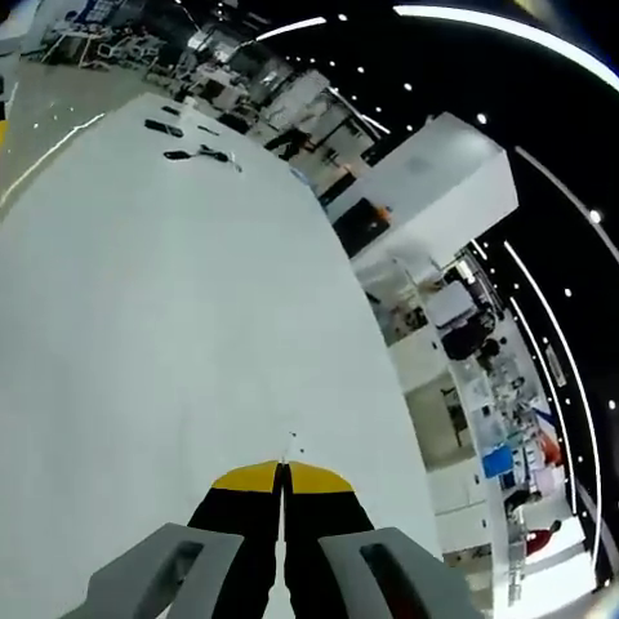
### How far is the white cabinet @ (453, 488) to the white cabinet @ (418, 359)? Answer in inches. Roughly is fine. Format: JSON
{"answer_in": 49}

